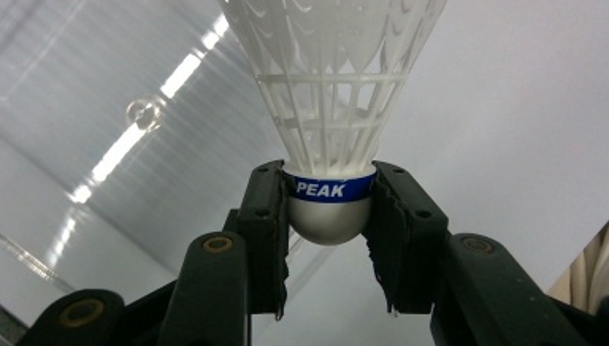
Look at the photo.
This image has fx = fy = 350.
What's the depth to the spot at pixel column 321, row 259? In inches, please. 9.8 inches
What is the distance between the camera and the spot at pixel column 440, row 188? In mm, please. 255 millimetres
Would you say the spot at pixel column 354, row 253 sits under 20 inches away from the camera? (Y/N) Y
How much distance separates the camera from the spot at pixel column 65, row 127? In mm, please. 230 millimetres
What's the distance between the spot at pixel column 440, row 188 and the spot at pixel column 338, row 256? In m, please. 0.090 metres
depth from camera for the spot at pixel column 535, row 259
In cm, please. 26.3 centimetres
